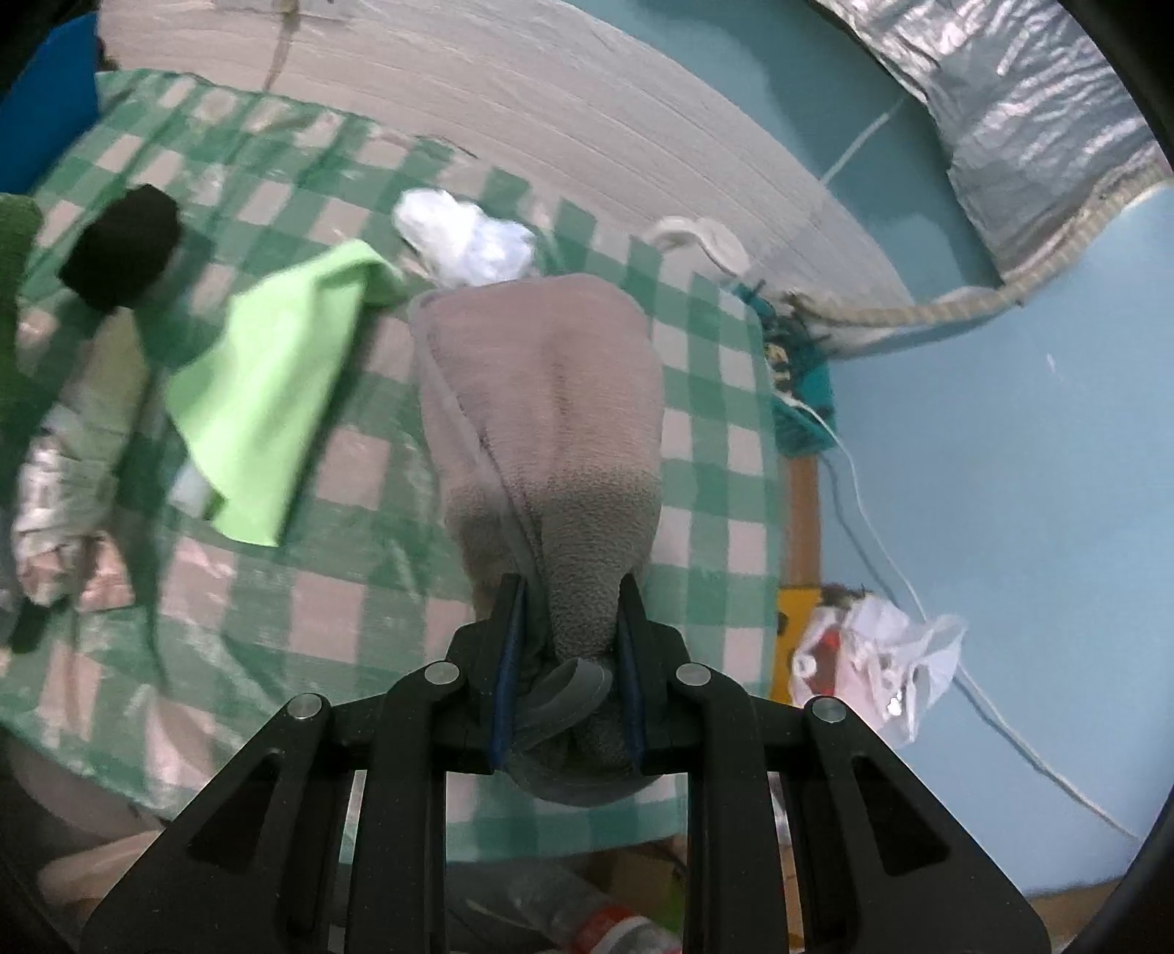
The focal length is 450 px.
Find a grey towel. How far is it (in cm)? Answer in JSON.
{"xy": [540, 379], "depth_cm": 15.3}
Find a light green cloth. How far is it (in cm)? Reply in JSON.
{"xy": [246, 405], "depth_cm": 15.6}
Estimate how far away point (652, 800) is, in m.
0.20
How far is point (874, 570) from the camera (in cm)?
73.9
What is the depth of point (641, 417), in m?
0.14
